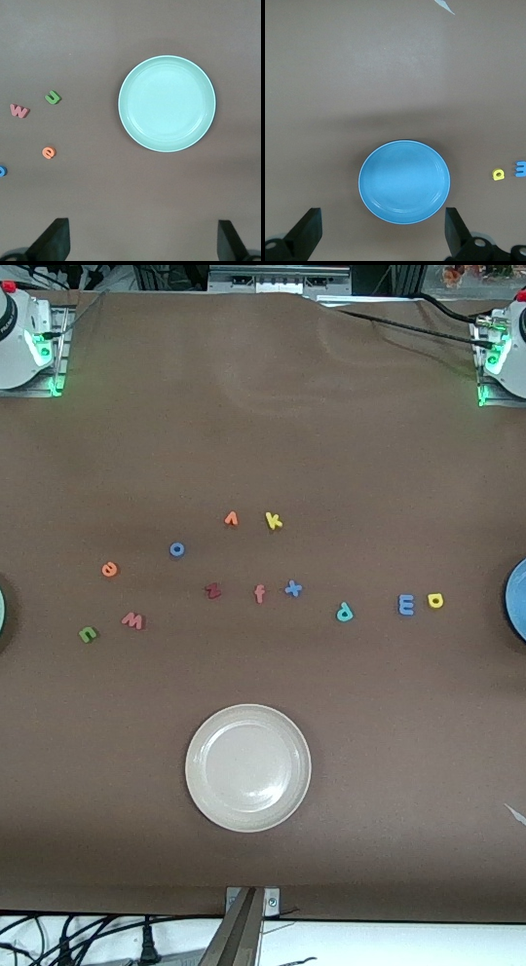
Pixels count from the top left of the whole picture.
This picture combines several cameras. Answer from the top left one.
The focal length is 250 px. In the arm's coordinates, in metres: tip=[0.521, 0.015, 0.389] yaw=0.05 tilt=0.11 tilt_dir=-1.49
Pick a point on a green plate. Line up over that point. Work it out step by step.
Green plate: pixel (167, 103)
Spot straight below the gripper: (154, 121)
Gap right in the image ≈ 0.029 m
Gap up in the image ≈ 0.038 m
Image right, in the arm's axes = (cos(yaw), sin(yaw)) = (cos(0.05), sin(0.05)) = (0.999, 0.050)
Image up, in the arm's axes = (-sin(yaw), cos(yaw)) = (-0.050, 0.999)
Move = gap right · image right + gap up · image up = 0.029 · (0.999, 0.050) + 0.038 · (-0.050, 0.999) = (0.027, 0.039) m
Target = tip + move = (0.521, 0.015) + (0.027, 0.039) = (0.548, 0.054) m
Length of the move = √(0.027² + 0.039²) = 0.047 m
Lined up before moving (within 0.02 m)? 0.047 ≥ 0.02, so no
